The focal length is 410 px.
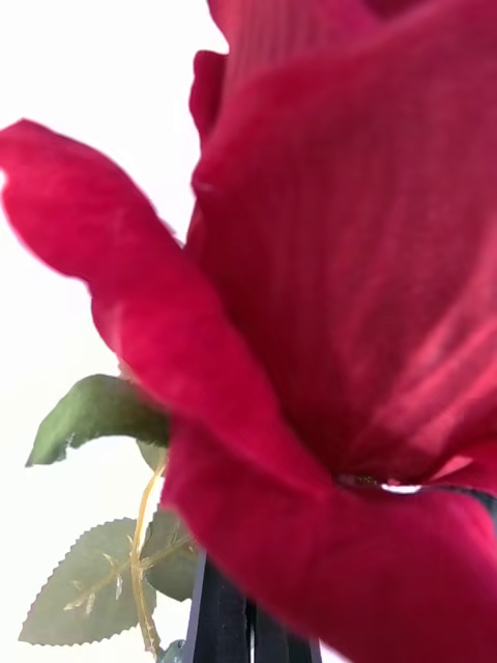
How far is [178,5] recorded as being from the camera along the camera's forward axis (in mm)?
250

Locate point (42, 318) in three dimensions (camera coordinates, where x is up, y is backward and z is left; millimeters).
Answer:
(9, -240, 119)

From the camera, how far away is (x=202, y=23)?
0.259m

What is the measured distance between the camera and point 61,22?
22.1 cm

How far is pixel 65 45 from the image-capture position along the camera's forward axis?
0.223 meters

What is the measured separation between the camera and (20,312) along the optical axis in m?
0.233

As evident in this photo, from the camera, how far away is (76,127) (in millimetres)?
233

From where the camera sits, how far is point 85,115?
0.770 ft

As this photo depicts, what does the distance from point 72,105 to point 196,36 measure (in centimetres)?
9.4

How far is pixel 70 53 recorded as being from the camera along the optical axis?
0.740 feet

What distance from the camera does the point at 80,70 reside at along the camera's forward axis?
229 mm

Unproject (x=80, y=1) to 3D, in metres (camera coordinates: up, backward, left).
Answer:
(0.184, -0.224, 0.090)

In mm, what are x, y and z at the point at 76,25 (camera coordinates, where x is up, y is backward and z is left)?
(172, -224, 93)
